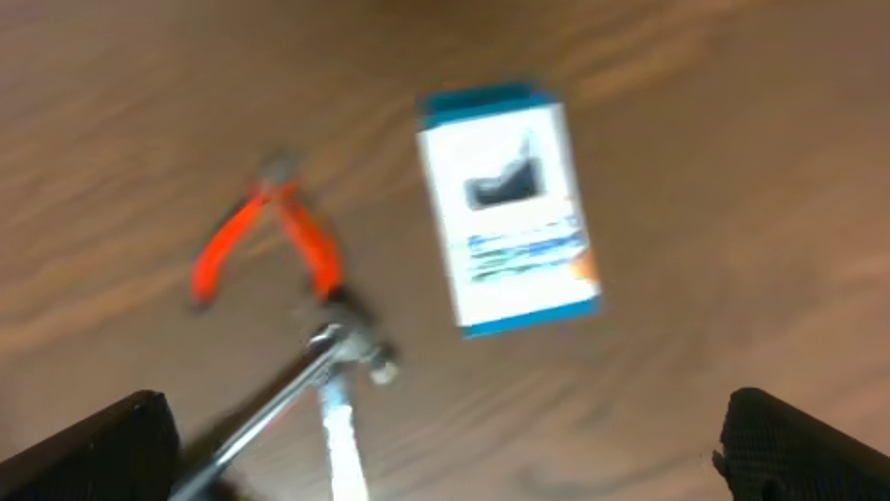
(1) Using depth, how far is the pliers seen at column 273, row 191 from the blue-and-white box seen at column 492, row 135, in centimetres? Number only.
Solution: 13.5
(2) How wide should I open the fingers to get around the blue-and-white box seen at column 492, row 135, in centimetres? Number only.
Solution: 8.5
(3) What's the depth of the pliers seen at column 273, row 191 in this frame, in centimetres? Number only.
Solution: 35.1
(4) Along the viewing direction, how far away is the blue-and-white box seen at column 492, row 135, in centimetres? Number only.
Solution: 34.2
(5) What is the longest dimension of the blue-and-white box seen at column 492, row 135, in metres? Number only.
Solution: 0.149
